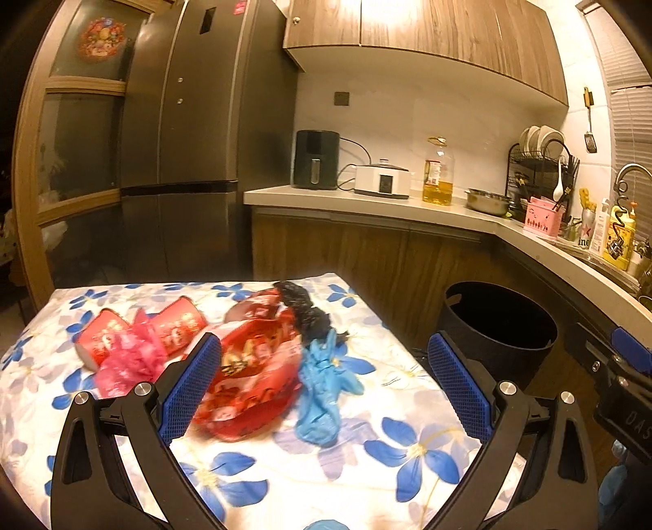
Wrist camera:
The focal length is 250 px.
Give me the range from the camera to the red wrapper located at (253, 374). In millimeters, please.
213 millimeters
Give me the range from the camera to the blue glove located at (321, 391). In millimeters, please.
235 millimeters
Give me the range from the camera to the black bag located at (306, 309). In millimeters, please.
348 millimeters
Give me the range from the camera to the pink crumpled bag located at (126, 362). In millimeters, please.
188 millimeters
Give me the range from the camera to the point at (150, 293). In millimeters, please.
430 millimeters
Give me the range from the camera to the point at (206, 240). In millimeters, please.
893 millimeters
